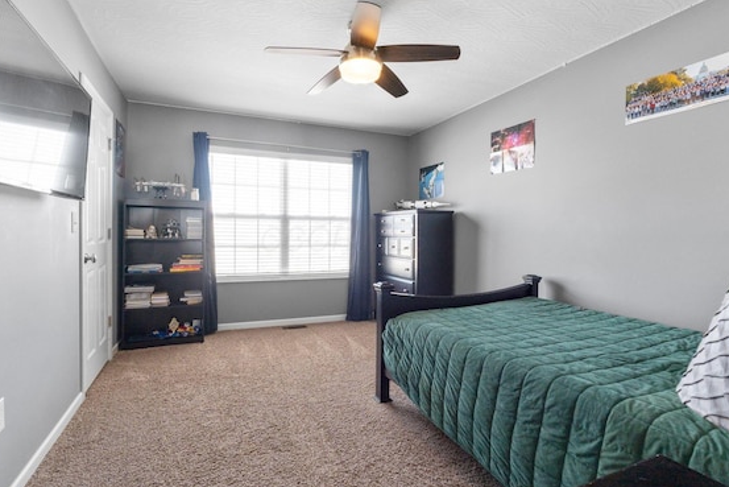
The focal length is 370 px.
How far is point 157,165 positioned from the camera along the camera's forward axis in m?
3.83

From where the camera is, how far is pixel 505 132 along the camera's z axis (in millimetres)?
3532

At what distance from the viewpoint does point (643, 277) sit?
248 centimetres

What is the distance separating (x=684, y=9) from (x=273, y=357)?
376 cm

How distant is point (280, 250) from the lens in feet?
14.7

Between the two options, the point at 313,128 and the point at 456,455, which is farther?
the point at 313,128

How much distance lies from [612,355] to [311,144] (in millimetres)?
3722

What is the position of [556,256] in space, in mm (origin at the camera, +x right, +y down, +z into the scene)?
(1534, 104, 3059)

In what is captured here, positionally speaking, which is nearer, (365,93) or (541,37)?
(541,37)

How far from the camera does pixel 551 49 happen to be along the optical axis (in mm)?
2724

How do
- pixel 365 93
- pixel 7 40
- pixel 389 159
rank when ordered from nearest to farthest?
pixel 7 40 → pixel 365 93 → pixel 389 159

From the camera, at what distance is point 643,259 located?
8.13 feet

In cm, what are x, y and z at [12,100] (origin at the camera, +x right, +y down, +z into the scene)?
(-129, -52, 127)

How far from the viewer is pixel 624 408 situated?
48.1 inches

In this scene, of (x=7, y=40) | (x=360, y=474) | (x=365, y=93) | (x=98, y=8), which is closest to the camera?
(x=7, y=40)

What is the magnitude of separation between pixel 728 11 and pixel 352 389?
3.14 m

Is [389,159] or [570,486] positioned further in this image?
[389,159]

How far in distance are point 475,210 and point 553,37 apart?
1.72m

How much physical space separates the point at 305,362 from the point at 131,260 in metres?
2.10

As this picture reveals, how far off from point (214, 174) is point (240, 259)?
1.01 m

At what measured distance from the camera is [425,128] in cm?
473

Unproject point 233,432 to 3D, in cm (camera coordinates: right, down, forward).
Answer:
(-75, 108, 209)

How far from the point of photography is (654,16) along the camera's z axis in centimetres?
232
